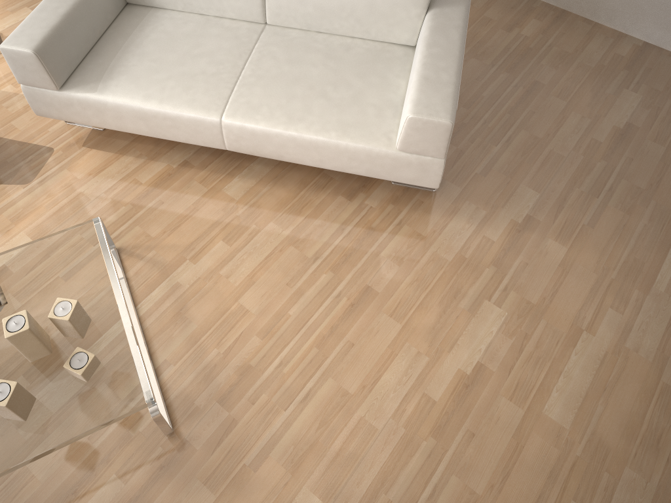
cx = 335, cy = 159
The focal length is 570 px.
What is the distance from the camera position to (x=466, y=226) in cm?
239

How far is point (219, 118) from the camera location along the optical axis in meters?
2.26

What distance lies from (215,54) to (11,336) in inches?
52.7

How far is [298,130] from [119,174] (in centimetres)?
90

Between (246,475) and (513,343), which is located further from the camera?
(513,343)

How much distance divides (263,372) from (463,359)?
2.31 ft

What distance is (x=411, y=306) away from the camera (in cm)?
216

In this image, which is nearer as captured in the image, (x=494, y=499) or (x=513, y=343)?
(x=494, y=499)

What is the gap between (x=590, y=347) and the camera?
206 centimetres

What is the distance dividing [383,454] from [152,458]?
0.73 meters

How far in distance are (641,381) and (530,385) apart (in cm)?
39

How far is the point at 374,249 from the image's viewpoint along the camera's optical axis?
7.59ft

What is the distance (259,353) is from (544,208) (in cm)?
133

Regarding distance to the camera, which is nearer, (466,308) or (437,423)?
(437,423)

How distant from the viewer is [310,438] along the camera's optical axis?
1.85 metres

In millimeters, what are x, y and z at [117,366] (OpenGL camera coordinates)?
(-663, -630, -1747)

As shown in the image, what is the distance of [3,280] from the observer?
193 centimetres

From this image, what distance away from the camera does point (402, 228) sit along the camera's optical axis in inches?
93.7

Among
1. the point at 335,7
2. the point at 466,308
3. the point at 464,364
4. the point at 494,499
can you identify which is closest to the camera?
the point at 494,499

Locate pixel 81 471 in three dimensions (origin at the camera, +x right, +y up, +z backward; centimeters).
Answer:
(-79, -97, -178)

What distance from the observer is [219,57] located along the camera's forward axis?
8.05 ft

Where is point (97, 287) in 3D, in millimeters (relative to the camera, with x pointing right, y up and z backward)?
(-796, -426, -1917)

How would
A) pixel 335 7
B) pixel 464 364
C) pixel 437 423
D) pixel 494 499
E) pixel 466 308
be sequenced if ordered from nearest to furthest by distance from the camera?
pixel 494 499
pixel 437 423
pixel 464 364
pixel 466 308
pixel 335 7
